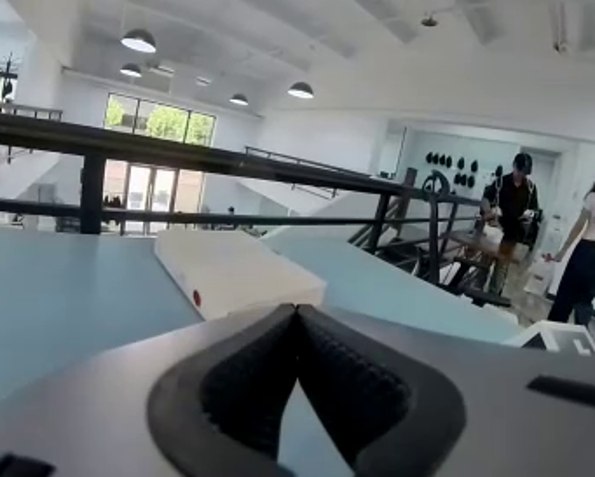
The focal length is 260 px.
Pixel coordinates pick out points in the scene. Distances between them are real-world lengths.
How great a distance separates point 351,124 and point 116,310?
5620mm

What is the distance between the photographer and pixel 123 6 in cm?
314.7

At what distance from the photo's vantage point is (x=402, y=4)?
2.80m

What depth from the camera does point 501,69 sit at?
2.91 meters

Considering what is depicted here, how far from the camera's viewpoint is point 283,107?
18.633ft

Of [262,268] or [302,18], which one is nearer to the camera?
[262,268]

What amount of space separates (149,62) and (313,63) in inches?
152.92

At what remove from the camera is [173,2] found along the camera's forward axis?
332.7cm

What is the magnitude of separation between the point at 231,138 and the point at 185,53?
96.23 inches

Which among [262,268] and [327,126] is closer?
[262,268]

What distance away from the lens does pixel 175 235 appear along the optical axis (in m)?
0.58

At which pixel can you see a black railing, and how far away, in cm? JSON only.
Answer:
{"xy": [81, 147], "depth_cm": 52.2}

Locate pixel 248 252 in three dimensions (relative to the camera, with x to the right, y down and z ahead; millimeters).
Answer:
(-111, 34, 604)

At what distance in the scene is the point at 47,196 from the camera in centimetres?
502.3

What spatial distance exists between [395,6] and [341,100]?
2389 mm

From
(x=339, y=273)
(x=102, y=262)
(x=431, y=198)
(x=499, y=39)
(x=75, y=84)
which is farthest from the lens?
(x=75, y=84)

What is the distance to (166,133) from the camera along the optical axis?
17.952ft

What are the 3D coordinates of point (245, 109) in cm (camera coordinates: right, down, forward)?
(-137.6, -332.3, 618.9)
